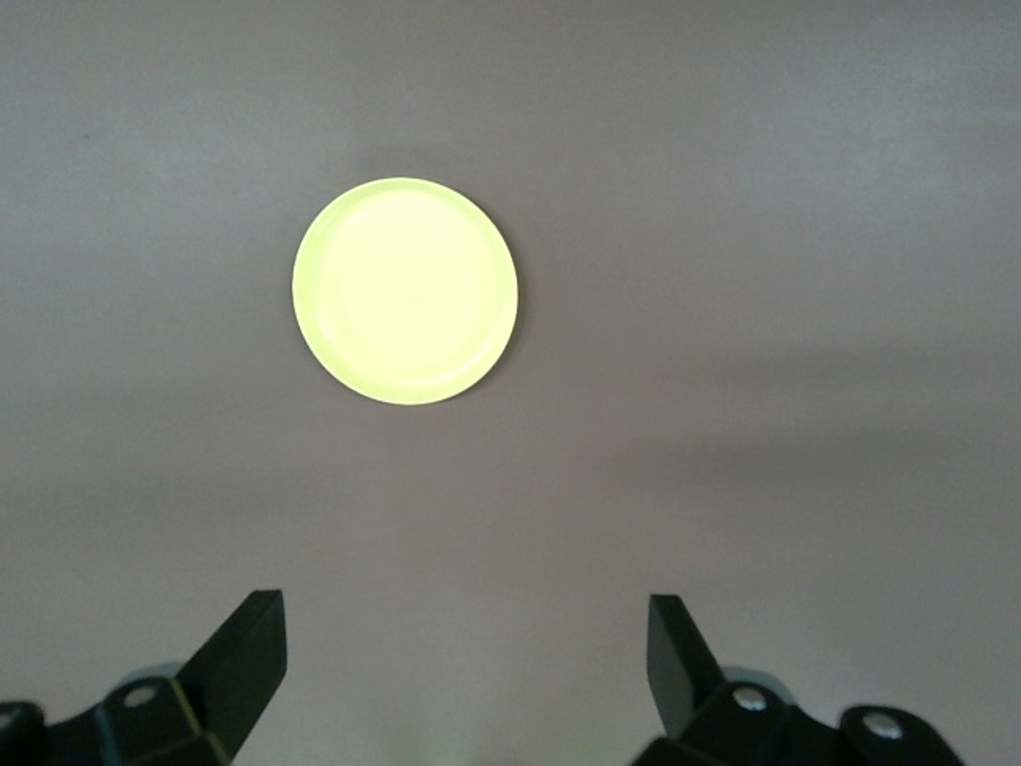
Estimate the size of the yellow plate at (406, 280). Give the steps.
Actual span ≈ 18.4 cm
Edges: (292, 292), (516, 292)
Span in pixels = 516 − 292 = 224 px
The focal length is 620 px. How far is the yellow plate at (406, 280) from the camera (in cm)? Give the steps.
Distance = focal length × actual span ÷ span in pixels = 620 × 18.4 ÷ 224 = 50.9 cm
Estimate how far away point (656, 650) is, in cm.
14.0
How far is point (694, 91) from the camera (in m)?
0.479
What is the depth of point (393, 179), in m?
0.487
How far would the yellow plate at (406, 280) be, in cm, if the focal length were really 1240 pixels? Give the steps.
Distance = focal length × actual span ÷ span in pixels = 1240 × 18.4 ÷ 224 = 101.9 cm
